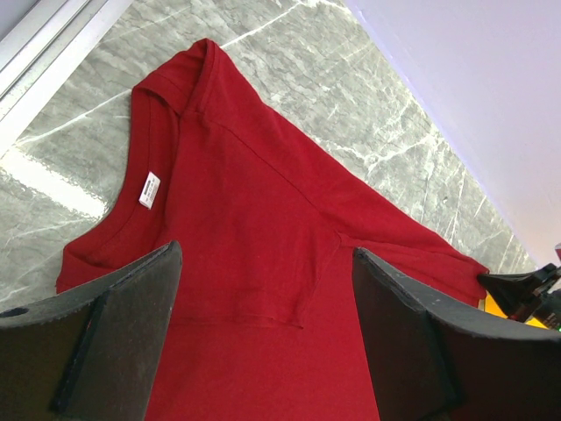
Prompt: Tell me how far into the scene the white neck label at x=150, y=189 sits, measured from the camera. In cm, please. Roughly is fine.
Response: 28 centimeters

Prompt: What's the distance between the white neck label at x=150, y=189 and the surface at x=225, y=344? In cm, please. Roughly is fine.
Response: 16 centimeters

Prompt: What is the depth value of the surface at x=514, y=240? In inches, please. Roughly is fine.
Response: 29 inches

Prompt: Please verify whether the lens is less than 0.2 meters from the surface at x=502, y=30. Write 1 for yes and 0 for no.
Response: 0

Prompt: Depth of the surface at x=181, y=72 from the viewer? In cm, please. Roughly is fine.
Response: 30 centimeters

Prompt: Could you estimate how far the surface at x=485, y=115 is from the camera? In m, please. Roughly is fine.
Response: 0.51 meters

